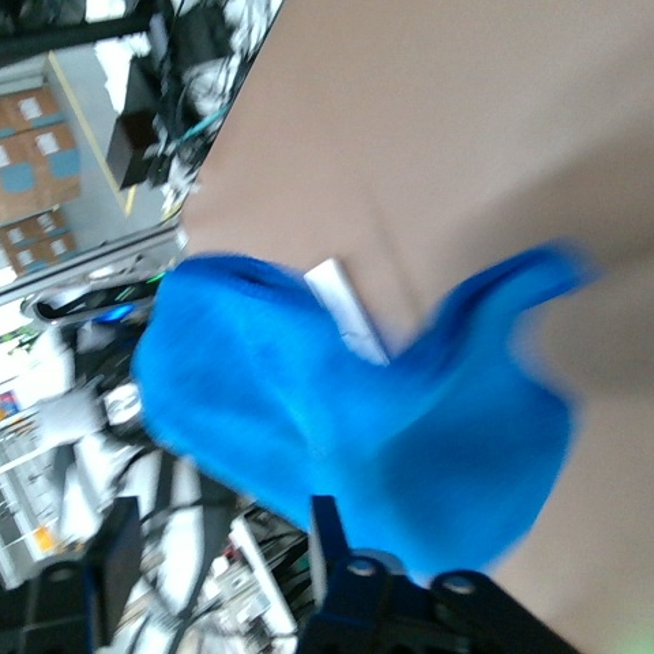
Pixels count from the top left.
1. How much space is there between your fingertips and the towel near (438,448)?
That's about 4.4 inches.
